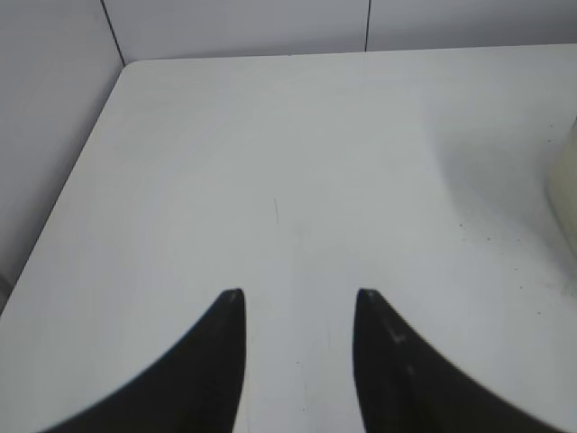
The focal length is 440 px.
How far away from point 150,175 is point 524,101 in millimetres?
484

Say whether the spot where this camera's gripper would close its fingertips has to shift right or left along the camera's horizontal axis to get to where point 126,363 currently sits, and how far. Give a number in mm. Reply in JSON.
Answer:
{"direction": "left", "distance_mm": 137}

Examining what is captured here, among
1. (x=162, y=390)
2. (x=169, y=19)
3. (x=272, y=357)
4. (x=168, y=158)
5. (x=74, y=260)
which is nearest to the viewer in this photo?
(x=162, y=390)

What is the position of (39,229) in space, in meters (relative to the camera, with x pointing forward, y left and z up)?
(0.507, 0.283, -0.032)

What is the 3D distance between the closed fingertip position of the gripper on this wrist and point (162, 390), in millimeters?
53

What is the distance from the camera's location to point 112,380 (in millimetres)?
363

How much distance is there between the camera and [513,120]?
55.8 cm

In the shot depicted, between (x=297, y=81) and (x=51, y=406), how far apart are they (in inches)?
19.10

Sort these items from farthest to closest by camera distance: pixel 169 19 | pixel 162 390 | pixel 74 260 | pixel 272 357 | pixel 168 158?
pixel 169 19
pixel 168 158
pixel 74 260
pixel 272 357
pixel 162 390

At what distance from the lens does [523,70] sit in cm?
63.0

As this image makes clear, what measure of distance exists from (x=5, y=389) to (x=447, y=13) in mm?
729

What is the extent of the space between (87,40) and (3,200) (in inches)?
10.68

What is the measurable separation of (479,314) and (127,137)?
455mm

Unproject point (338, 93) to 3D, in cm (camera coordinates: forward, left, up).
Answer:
(61.7, -6.9, 15.1)

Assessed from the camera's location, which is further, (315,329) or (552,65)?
(552,65)

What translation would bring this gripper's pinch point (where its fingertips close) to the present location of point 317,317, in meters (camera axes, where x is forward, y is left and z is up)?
(0.270, -0.023, -0.070)

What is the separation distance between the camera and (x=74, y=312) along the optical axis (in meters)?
0.407

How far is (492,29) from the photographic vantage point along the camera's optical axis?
713 mm

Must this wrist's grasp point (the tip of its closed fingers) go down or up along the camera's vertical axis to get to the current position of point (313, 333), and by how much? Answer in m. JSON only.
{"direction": "down", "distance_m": 0.081}

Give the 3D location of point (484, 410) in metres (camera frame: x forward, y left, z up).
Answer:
(0.067, -0.029, -0.031)

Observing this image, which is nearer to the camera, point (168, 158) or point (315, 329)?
point (315, 329)

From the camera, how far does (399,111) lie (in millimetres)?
582

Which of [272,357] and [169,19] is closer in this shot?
[272,357]

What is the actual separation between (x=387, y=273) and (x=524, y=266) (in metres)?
0.126

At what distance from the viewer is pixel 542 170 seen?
49.7cm

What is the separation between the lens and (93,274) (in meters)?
0.433

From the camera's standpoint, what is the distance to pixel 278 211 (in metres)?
0.476
